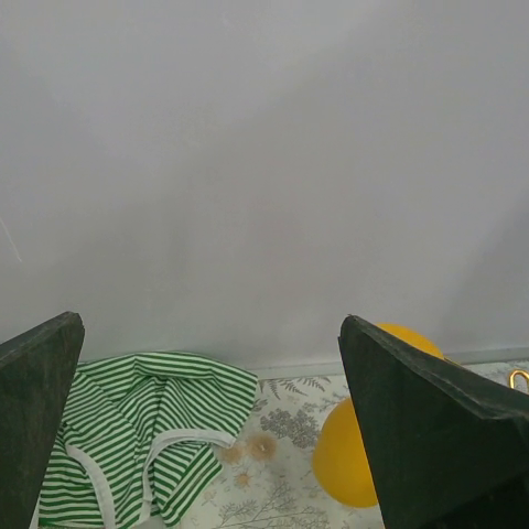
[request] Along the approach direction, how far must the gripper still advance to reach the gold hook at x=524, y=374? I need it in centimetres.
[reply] 6.8 cm
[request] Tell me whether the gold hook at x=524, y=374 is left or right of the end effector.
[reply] Right
